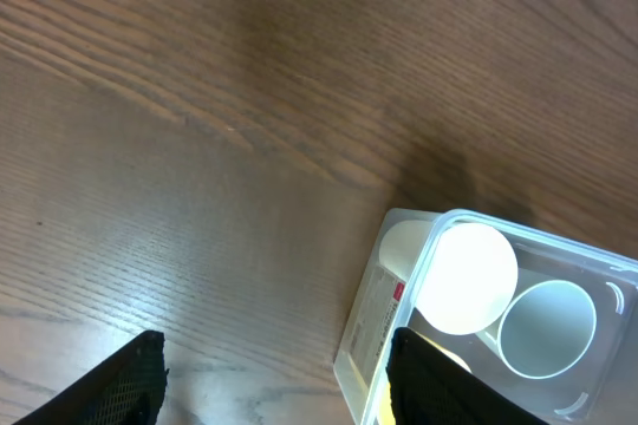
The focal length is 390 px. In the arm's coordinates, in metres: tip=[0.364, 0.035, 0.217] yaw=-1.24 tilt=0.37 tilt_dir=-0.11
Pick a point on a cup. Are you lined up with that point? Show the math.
Cup: pixel (540, 337)
Where the gripper would land: (222, 220)
Gap right in the picture: about 0.247 m
Gap up in the picture: about -0.086 m
Picture right, in the arm's axes = (cos(yaw), sin(yaw)) = (cos(-1.24), sin(-1.24)) = (0.325, -0.946)
Picture up, in the arm's axes = (-sin(yaw), cos(yaw)) = (0.946, 0.325)
Move = gap right * picture right + gap up * picture up = 0.247 * (0.325, -0.946) + (-0.086) * (0.946, 0.325) = (-0.001, -0.262) m
Target = tip + move = (0.364, 0.035) + (-0.001, -0.262) = (0.363, -0.227) m
Distance to move = sqrt((-0.001)^2 + (-0.262)^2) = 0.262 m
Lined up (within 0.02 m)? 0.262 >= 0.02, so no
